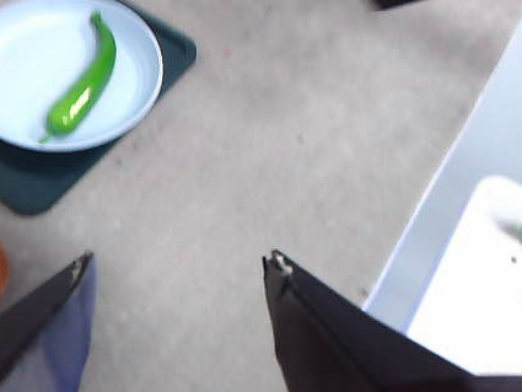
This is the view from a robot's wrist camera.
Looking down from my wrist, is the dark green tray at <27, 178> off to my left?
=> Yes
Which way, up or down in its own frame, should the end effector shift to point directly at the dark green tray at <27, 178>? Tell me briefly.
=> It's down in the gripper's frame.
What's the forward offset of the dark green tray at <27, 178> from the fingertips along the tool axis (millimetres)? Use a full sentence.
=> The remaining forward travel before the fingers are even with the dark green tray at <27, 178> is 363 millimetres.
